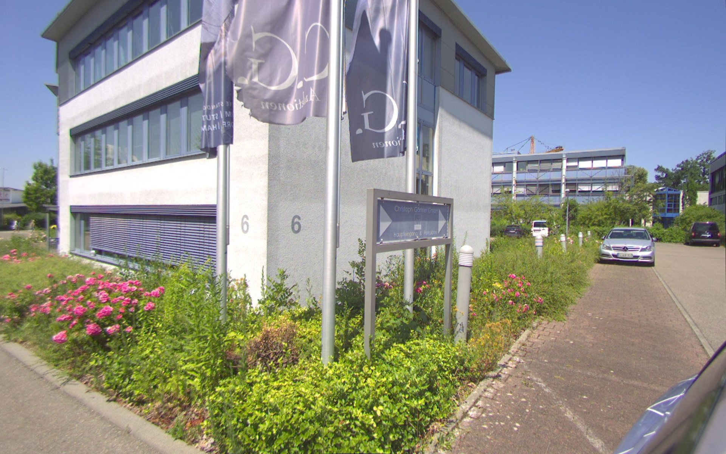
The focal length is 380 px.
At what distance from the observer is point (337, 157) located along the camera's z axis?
3.14 meters

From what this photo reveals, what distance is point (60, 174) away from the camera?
17299 mm

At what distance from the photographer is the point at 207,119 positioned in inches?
158

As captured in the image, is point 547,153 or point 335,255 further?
point 547,153

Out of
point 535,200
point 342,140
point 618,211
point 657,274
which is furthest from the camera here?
point 535,200

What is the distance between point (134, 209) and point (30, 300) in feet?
22.8

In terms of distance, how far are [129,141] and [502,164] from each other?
48.8 metres

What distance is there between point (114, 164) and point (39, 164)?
51.4m

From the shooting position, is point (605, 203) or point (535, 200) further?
point (535, 200)

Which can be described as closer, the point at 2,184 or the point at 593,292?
the point at 593,292

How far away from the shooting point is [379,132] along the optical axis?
14.9ft

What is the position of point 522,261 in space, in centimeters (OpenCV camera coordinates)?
(345, 79, 790)

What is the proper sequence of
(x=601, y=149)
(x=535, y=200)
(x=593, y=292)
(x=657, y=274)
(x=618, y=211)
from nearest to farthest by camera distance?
(x=593, y=292), (x=657, y=274), (x=618, y=211), (x=535, y=200), (x=601, y=149)

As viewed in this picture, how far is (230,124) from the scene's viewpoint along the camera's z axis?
4.05 meters

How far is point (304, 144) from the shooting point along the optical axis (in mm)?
8501

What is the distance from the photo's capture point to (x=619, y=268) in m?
12.5

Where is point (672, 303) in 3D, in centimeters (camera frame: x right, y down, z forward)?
(581, 144, 694)

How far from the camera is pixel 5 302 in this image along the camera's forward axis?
5.47m

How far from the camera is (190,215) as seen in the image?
9855 mm

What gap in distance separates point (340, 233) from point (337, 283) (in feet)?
21.2

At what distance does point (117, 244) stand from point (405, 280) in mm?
11252

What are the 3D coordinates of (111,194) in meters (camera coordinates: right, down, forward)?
(-8.77, -0.96, 13.33)

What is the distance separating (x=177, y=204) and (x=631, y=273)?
13300 mm
